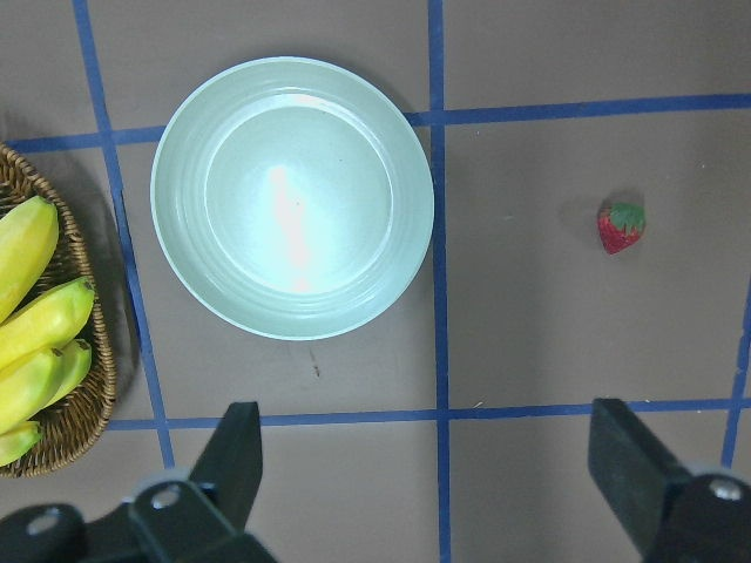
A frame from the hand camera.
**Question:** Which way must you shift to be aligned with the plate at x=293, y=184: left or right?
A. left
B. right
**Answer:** A. left

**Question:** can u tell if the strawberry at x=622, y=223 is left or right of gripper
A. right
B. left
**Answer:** A. right

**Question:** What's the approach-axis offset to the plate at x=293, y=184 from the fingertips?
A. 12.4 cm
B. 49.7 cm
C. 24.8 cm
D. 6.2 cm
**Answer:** C. 24.8 cm

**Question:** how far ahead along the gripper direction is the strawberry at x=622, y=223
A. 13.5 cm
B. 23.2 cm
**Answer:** B. 23.2 cm

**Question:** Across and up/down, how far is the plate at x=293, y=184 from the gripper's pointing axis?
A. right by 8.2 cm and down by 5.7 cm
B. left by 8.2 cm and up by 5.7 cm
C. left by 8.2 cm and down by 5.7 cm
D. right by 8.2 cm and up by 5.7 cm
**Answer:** B. left by 8.2 cm and up by 5.7 cm

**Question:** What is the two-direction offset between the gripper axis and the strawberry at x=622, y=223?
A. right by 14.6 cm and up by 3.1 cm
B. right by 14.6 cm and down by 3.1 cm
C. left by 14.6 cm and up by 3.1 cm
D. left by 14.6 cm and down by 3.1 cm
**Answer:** A. right by 14.6 cm and up by 3.1 cm

